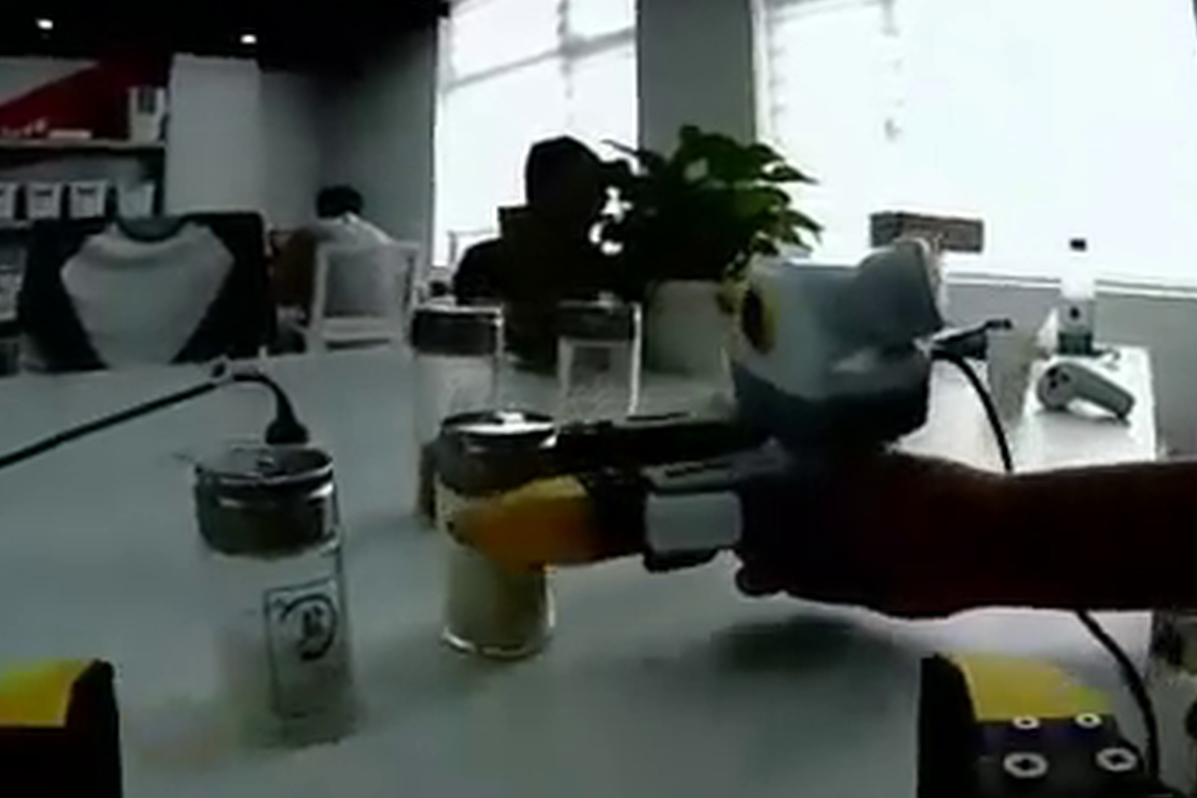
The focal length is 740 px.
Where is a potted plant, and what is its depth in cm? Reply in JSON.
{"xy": [705, 208], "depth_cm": 100.1}
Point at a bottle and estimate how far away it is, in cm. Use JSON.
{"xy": [1079, 295], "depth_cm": 92.5}
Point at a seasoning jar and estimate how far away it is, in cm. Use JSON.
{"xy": [264, 491], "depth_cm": 19.4}
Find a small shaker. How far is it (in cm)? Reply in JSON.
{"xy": [456, 334], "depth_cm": 40.4}
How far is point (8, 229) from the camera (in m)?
3.834
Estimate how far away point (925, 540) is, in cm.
23.1
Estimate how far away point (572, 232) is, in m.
1.142
